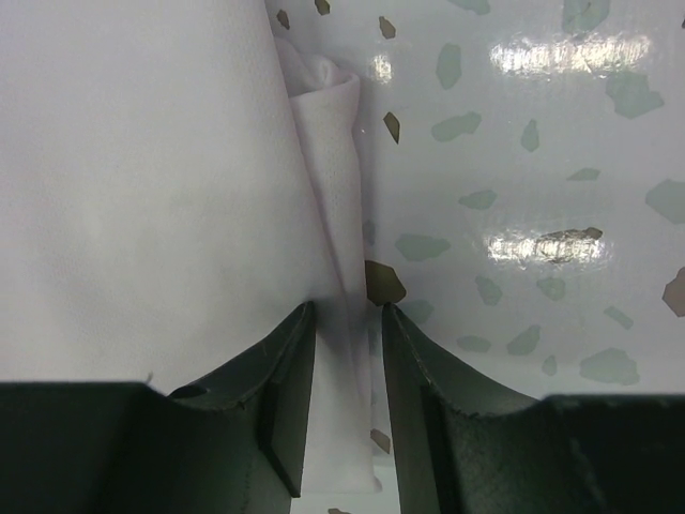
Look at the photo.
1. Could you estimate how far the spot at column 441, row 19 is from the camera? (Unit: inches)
About 4.5 inches from the camera.
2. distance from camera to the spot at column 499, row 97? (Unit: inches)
4.7 inches from the camera.
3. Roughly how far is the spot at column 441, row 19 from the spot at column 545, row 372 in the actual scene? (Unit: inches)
That's roughly 4.7 inches.
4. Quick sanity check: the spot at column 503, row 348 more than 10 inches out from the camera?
No.
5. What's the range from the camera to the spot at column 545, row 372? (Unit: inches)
The spot at column 545, row 372 sits about 5.9 inches away.
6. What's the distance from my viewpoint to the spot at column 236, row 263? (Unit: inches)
It's roughly 5.8 inches from the lens.
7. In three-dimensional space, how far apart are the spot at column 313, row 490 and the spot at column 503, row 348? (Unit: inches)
It comes to 4.1 inches.
